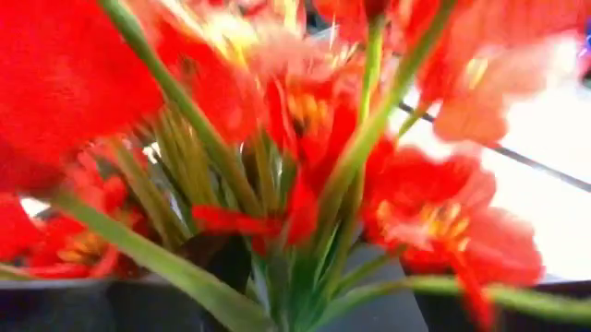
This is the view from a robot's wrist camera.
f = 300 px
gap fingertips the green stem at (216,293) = 2.1 in.
